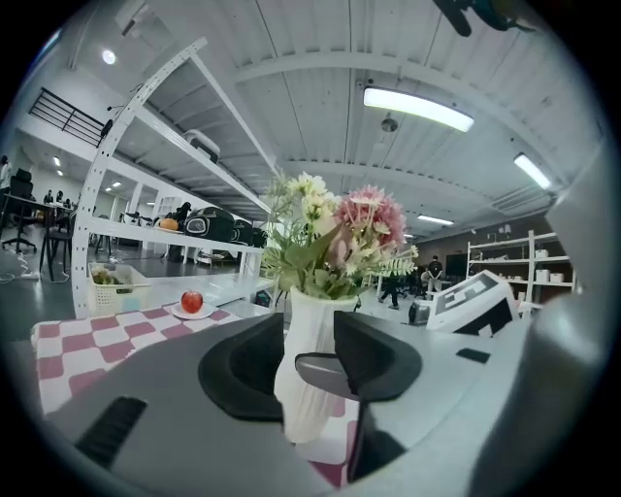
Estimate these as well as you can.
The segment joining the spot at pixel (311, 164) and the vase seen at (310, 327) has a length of 312.6 cm.
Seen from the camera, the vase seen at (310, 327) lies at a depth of 13.5 cm.
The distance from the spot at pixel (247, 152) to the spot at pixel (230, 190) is 42.1 cm.
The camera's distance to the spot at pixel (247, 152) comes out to 113.6 cm.
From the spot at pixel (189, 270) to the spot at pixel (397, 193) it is 540.9 cm.
